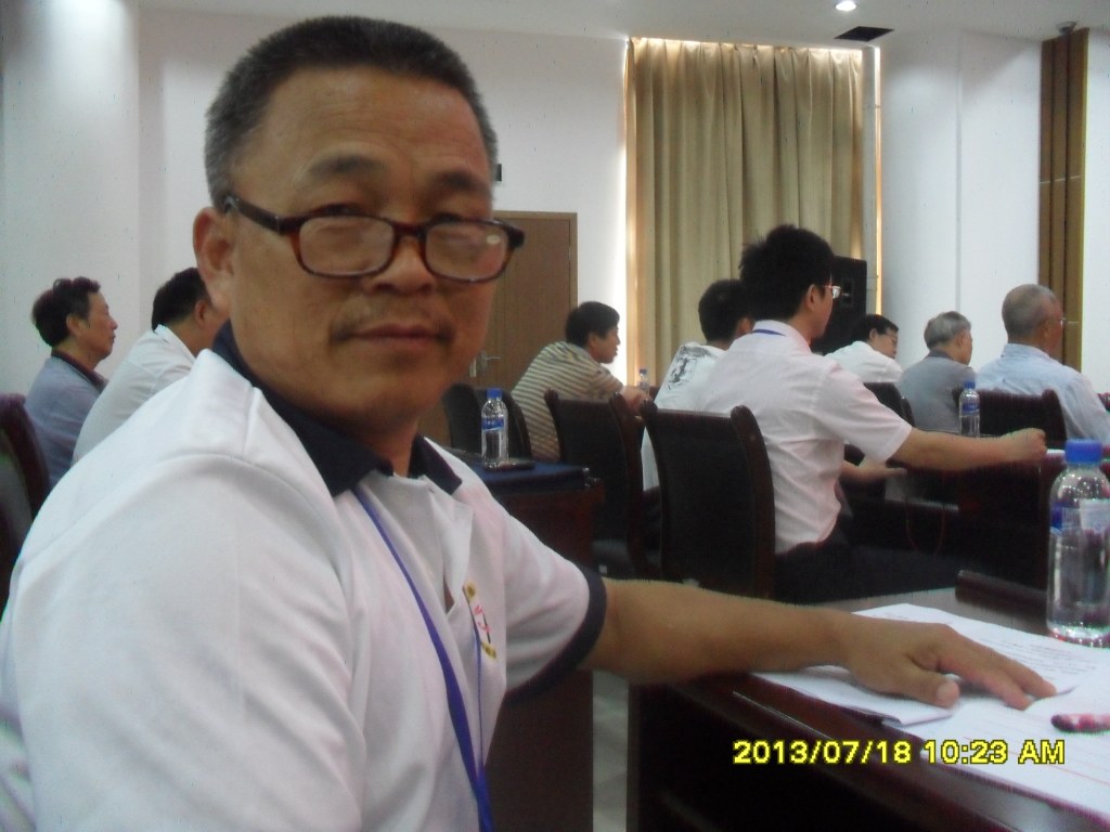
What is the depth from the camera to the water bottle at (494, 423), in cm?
257.5
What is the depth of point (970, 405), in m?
3.54
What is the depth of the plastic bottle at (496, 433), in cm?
257.5
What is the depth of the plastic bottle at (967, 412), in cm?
357.4
